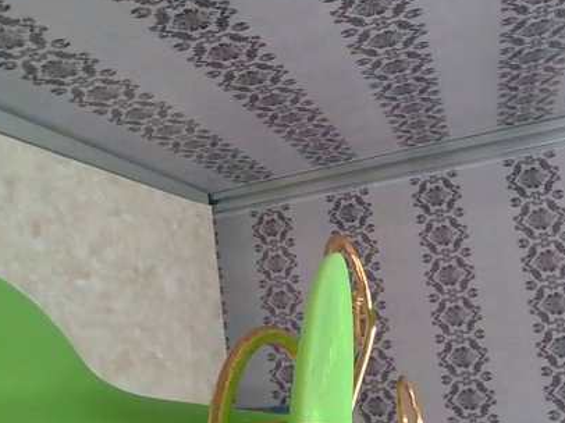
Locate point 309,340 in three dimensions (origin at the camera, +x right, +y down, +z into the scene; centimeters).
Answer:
(0.5, 2.3, 9.6)

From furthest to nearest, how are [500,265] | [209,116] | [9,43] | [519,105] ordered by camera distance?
[500,265], [519,105], [209,116], [9,43]

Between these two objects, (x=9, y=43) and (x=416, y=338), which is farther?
(x=416, y=338)

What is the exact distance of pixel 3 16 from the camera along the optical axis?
0.406 meters

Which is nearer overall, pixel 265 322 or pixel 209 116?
pixel 209 116

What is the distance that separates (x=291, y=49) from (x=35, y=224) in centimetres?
28.8

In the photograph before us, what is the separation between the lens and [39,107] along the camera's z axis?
0.548m

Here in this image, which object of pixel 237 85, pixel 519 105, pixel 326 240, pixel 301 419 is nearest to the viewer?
pixel 301 419

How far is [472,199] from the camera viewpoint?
80.0 cm

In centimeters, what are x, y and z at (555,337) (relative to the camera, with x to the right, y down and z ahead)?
(37.5, 17.2, 73.2)

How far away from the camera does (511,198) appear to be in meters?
0.781

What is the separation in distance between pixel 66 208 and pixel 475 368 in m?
0.581

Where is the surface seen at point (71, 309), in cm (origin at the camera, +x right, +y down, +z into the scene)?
(-20.8, 9.7, 53.5)

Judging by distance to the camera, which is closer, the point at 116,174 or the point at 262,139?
the point at 116,174

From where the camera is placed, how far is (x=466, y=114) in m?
0.713

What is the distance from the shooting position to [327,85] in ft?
1.940

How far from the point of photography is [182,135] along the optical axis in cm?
67.0

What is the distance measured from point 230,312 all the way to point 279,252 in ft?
0.427

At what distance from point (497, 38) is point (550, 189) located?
0.317 m

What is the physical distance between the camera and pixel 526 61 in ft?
1.938

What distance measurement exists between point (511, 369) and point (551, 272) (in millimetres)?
147

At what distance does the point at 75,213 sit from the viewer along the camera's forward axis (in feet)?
1.870

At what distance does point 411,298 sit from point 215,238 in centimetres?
34.3
